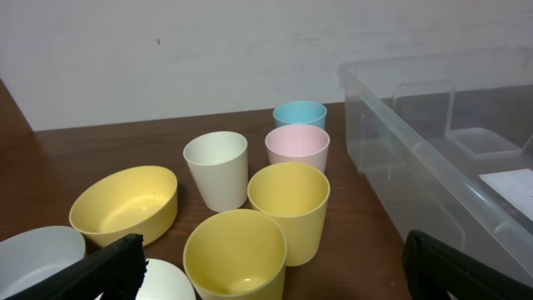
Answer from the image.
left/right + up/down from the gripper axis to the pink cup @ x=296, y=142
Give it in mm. Right 37 millimeters and down 74 millimeters.
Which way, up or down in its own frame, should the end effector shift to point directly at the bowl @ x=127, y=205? Down.
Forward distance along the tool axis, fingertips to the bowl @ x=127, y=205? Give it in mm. 227 millimeters.
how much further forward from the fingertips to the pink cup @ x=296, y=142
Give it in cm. 25.4 centimeters.
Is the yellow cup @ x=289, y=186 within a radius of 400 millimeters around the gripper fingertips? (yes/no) Yes.
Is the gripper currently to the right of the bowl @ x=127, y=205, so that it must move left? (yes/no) Yes.
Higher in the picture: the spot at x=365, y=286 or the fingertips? The fingertips.
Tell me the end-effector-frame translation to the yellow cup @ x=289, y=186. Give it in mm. Right 23 millimeters, down 91 millimeters and forward 175 millimeters.
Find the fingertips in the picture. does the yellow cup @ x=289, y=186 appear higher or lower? Higher.
